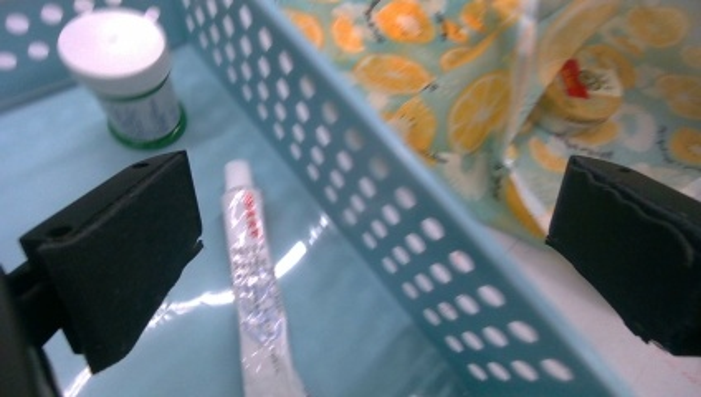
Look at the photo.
(1) Give me the depth of the blue basket at <430, 248>. Measure in cm. Digits only.
Solution: 13.6
(2) Give me the depth of the spot at pixel <324, 85>. Measure in cm. Digits only.
Solution: 13.6
(3) Give me the depth of the spot at pixel <495, 296>. Measure in cm. Digits only.
Solution: 12.1
(4) Give me the depth of the spot at pixel <177, 110>. Measure in cm. Digits only.
Solution: 19.4
(5) Give me the depth of the spot at pixel <412, 20>. Measure in cm. Digits only.
Solution: 27.5
(6) Give me the depth of the spot at pixel <632, 98>. Measure in cm. Digits only.
Solution: 28.4
(7) From the camera, how far is the spot at pixel <305, 326> (cm)? Digits only.
Solution: 17.0
